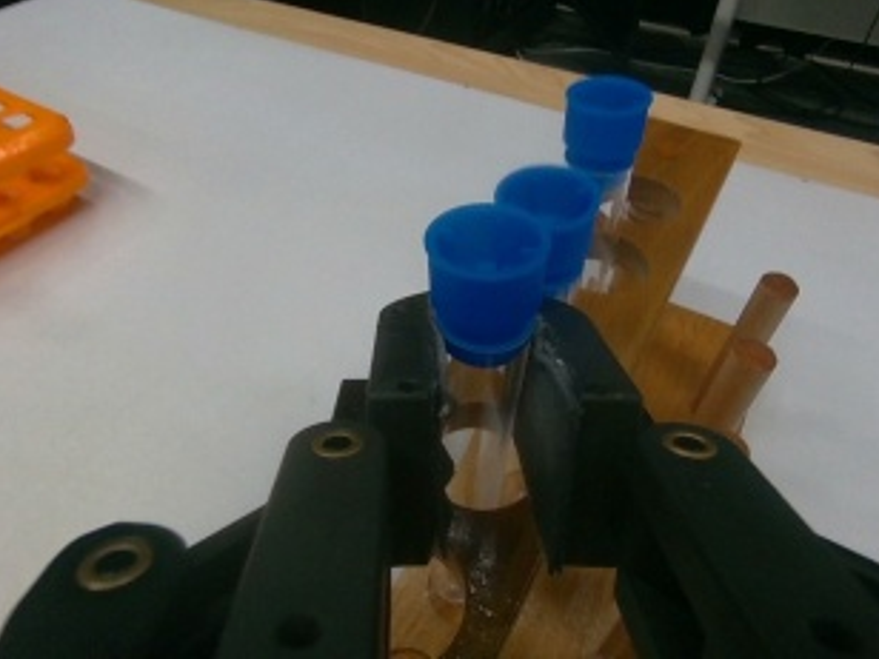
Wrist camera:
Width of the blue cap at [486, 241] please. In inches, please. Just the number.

0.5

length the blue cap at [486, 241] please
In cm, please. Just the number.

1.9

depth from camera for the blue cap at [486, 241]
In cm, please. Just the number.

7.1

